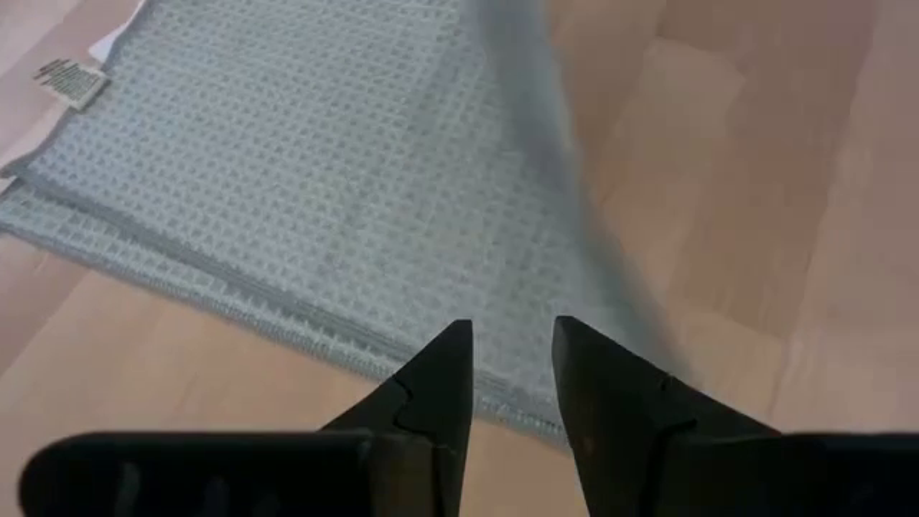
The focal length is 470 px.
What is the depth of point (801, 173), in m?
0.206
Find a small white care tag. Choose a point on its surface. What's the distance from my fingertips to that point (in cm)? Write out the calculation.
Where the fingertips would meet: at (506, 344), depth ~ 11.0 cm
Small white care tag: at (71, 82), depth ~ 26.3 cm
Ahead = object depth - fingertip depth = 26.3 - 11.0 = 15.3 cm
Right of the fingertips ~ -23.4 cm
Down from the fingertips ~ -12.2 cm
Distance = sqrt(ahead**2 + right**2 + down**2) = sqrt(15.3**2 + (-23.4)**2 + (-12.2)**2) = 30.5 cm
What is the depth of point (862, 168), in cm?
20.5
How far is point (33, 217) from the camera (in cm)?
22.8
